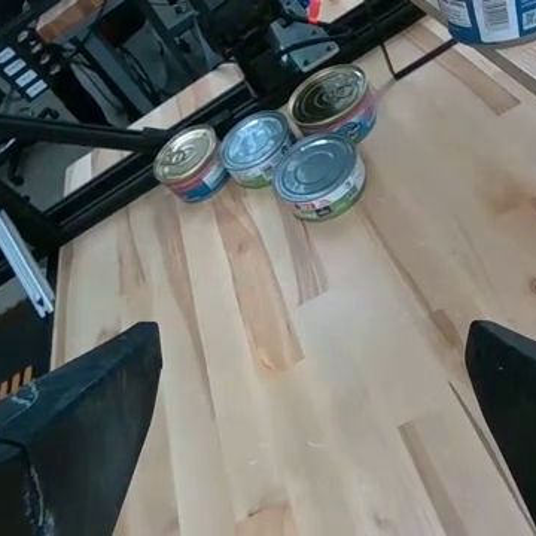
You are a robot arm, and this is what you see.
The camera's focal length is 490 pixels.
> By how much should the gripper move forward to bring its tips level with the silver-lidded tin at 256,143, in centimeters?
43.1 centimeters
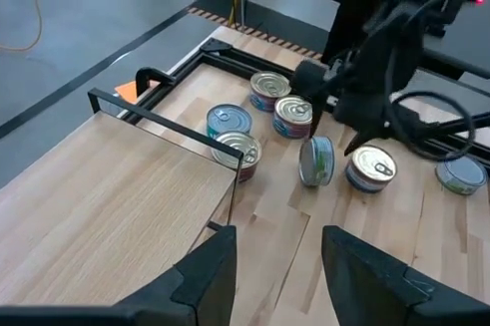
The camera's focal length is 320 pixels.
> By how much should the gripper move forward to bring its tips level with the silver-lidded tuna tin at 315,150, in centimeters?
40.9 centimeters
